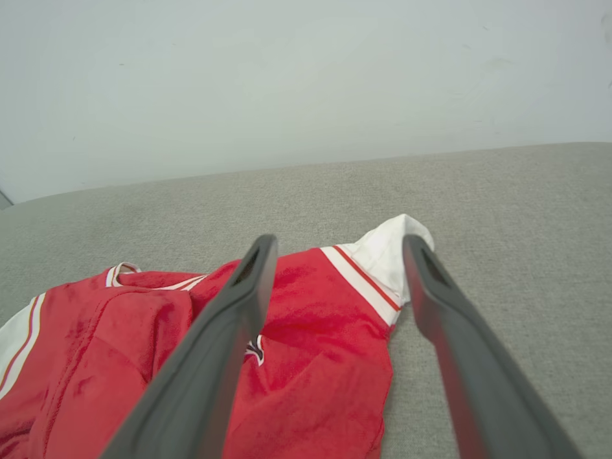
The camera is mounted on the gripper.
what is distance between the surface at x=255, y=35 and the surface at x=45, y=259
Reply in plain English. Between the surface at x=255, y=35 and the surface at x=45, y=259, the distance is 17.4 inches.
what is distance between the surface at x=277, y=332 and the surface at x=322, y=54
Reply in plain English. Between the surface at x=277, y=332 and the surface at x=322, y=54, the distance is 18.4 inches.
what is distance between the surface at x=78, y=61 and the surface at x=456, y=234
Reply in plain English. Between the surface at x=78, y=61 and the surface at x=456, y=234, the distance is 28.6 inches.
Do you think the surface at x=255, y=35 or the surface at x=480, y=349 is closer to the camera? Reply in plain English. The nearer to the camera, of the surface at x=255, y=35 and the surface at x=480, y=349, is the surface at x=480, y=349.
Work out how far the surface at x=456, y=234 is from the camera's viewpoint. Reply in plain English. From the lens, the surface at x=456, y=234 is about 11.0 inches away.
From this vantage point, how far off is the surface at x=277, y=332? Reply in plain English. From the look of it, the surface at x=277, y=332 is 9.1 inches from the camera.
